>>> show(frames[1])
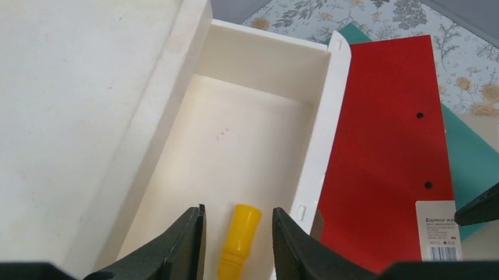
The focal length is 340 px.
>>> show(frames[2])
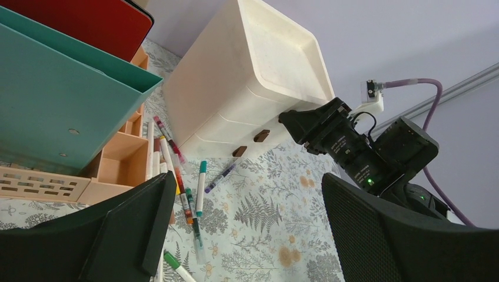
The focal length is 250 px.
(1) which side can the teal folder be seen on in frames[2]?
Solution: Left
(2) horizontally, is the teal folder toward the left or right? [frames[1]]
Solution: Right
